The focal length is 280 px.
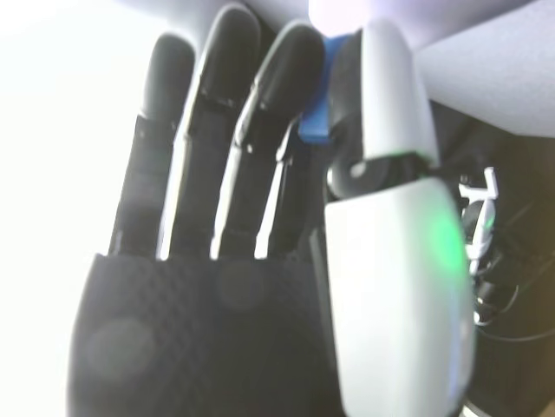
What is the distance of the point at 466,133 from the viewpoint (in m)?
0.67

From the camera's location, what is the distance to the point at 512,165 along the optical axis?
2.239ft

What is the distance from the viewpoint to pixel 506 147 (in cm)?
67.6

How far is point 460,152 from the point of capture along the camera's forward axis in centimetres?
68.6
